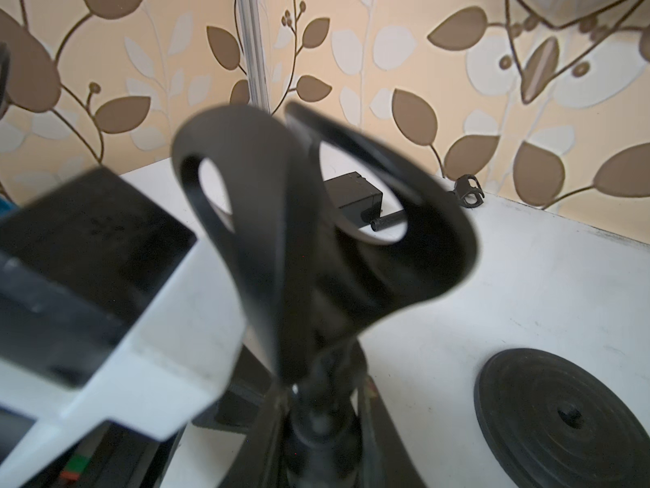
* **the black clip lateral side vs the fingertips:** right
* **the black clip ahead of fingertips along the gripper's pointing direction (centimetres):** 35.5
